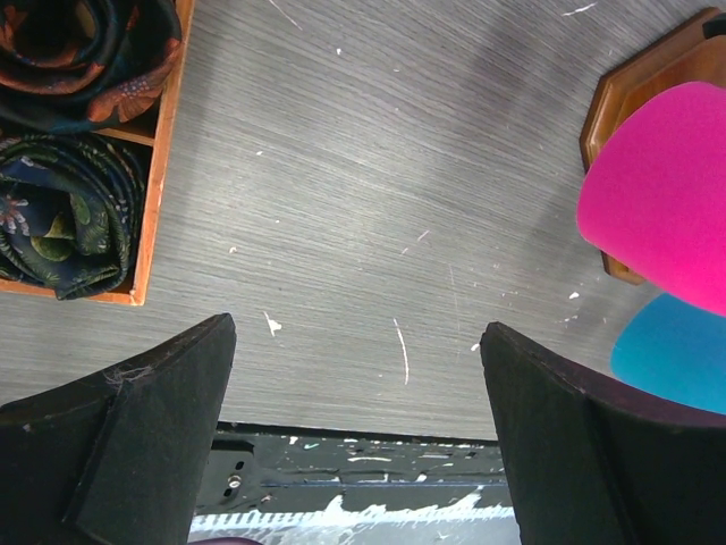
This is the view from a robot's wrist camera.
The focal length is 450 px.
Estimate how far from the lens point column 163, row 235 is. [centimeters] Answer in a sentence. The distance between the lens and point column 163, row 235 is 26.9 cm.
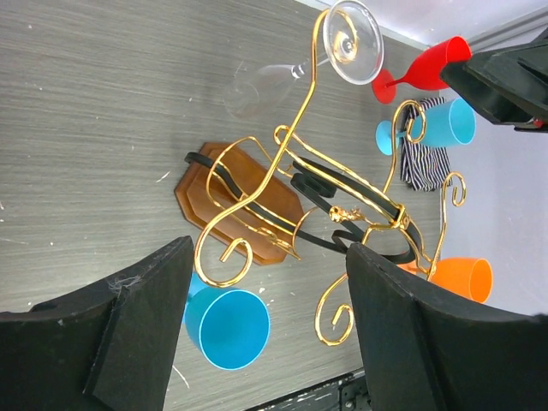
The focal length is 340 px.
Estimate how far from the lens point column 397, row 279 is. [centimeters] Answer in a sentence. The distance between the lens and point column 397, row 279 is 9.7 cm.
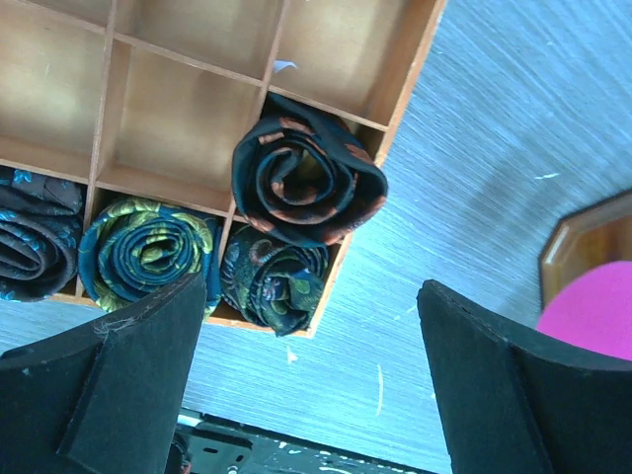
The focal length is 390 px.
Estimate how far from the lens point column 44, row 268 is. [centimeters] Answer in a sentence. The distance between the lens and point column 44, row 268 is 22.4 cm.
